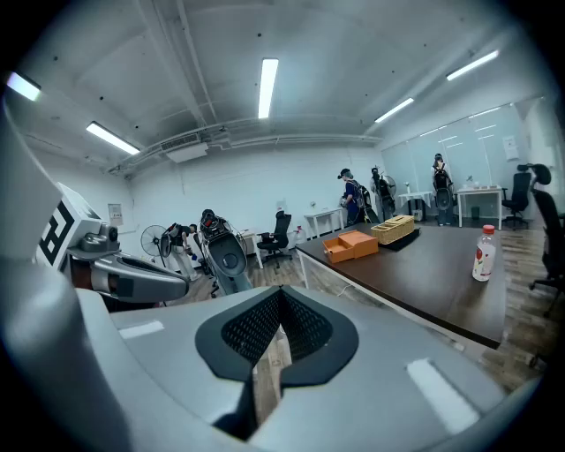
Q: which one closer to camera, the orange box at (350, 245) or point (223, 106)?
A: orange box at (350, 245)
